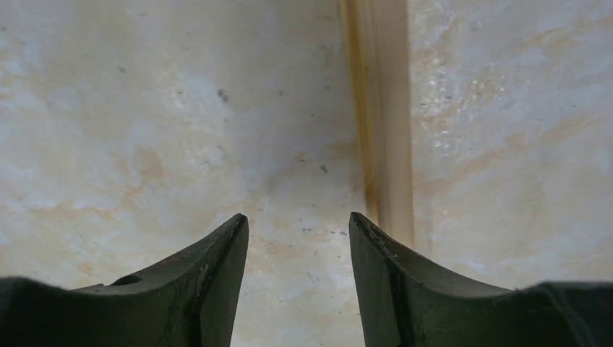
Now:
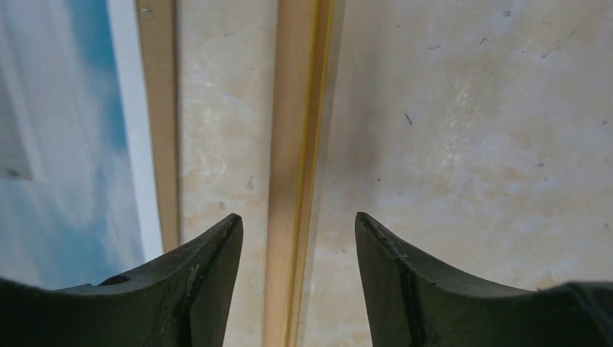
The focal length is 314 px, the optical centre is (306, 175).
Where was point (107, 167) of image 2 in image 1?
out of view
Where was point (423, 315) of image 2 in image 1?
on the gripper
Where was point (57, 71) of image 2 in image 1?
out of view
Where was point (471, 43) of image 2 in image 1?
out of view
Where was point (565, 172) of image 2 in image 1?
[29, 26]
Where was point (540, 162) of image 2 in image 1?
out of view
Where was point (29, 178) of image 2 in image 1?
out of view
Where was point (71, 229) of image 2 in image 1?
out of view
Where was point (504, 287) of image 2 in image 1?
on the gripper
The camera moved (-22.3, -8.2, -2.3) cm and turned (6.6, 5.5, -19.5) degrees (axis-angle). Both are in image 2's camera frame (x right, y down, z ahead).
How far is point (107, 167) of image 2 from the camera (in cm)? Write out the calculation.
In image 1: out of view, so can't triangulate
Depth ≈ 18.7 cm
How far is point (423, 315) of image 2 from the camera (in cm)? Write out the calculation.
In image 1: it moves with the camera, so can't triangulate
Depth ≈ 6.6 cm
